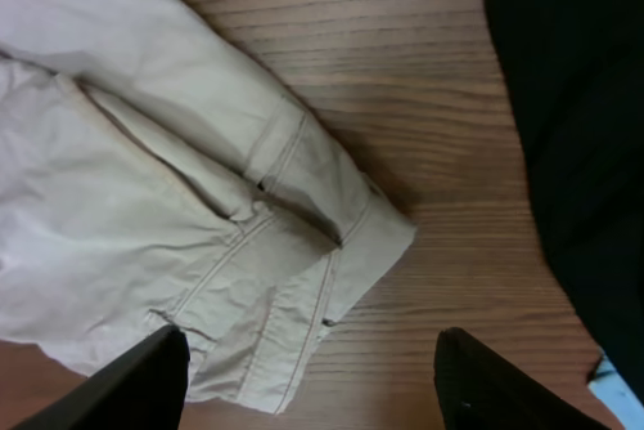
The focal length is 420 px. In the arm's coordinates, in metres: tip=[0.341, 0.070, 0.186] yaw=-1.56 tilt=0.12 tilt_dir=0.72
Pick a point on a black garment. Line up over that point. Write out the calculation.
Black garment: at (609, 31)
Going straight down, the gripper lands at: (334, 155)
Error right in the picture: about 0.150 m
Error up in the picture: about 0.075 m
Picture right, in the arm's axes = (cos(yaw), sin(yaw)) = (cos(-1.56), sin(-1.56)) = (0.011, -1.000)
Picture up, in the arm's axes = (-sin(yaw), cos(yaw)) = (1.000, 0.011)
Move = error right * picture right + error up * picture up = 0.150 * (0.011, -1.000) + 0.075 * (1.000, 0.011) = (0.077, -0.149) m
Goal = tip + move = (0.341, 0.070) + (0.077, -0.149) = (0.418, -0.079) m
Length of the move = sqrt(0.077^2 + (-0.149)^2) = 0.168 m
Lined up before the move (within 0.02 m)? 0.168 >= 0.02, so no
